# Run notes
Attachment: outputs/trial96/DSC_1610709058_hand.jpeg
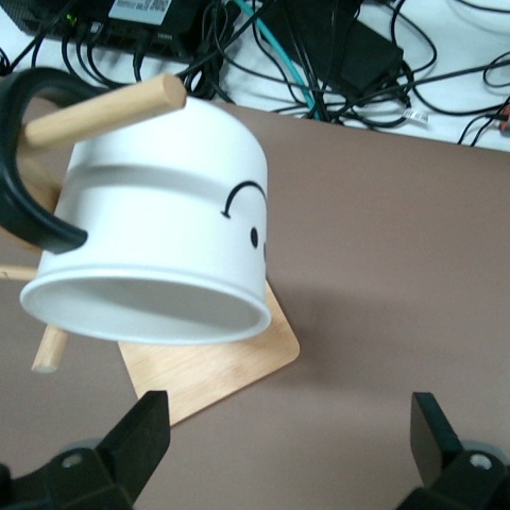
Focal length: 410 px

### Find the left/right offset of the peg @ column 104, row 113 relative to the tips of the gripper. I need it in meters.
Left 0.050 m.

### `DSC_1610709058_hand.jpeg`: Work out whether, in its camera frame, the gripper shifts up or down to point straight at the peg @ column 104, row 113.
Up.

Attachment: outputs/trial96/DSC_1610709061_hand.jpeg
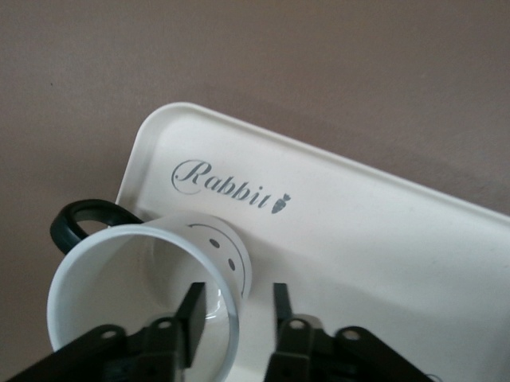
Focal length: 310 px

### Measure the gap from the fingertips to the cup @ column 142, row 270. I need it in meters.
0.099 m.

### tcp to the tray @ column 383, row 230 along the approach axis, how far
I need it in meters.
0.050 m.

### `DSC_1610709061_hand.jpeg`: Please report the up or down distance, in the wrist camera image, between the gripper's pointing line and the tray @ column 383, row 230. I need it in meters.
Up 0.033 m.

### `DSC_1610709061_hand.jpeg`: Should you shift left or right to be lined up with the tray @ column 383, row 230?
Right.

